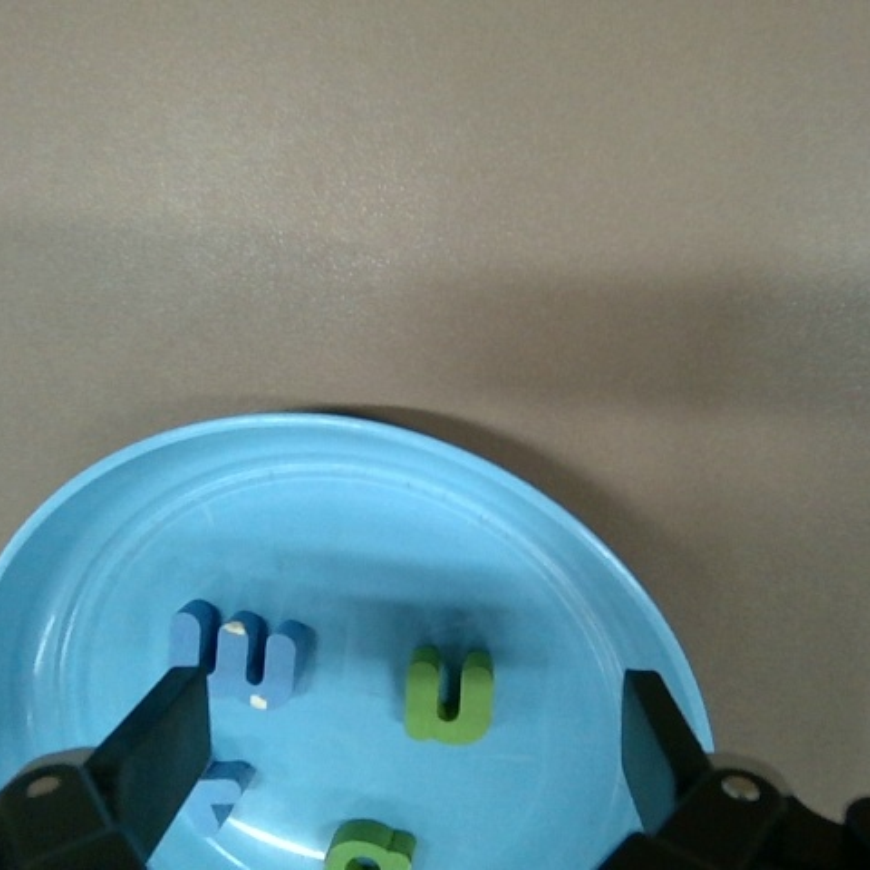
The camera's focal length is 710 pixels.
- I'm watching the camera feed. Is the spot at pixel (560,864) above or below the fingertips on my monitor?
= Below.
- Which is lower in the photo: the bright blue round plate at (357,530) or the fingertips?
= The fingertips.
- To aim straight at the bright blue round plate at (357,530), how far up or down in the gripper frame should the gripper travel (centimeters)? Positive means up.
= +3.7
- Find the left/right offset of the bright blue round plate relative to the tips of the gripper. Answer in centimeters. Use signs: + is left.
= +1.6
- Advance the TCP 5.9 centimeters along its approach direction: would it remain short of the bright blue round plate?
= No.
